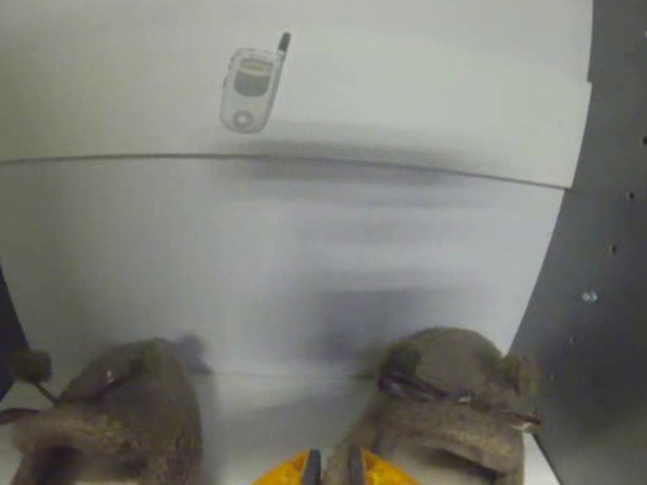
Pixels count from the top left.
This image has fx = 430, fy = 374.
- distance camera to the white back panel located at (281, 258) (cm): 22.8
- distance camera to pixel (46, 171) (cm): 19.6
- distance camera to the small phone sticker located at (252, 88) (cm): 19.1
- distance camera to pixel (262, 120) (cm): 19.8
- distance camera to the white floor located at (268, 428) (cm): 21.6
- distance camera to pixel (58, 369) (cm): 24.1
- depth to pixel (176, 279) (cm): 22.9
- camera-nearest of pixel (393, 337) and pixel (163, 141): pixel (163, 141)
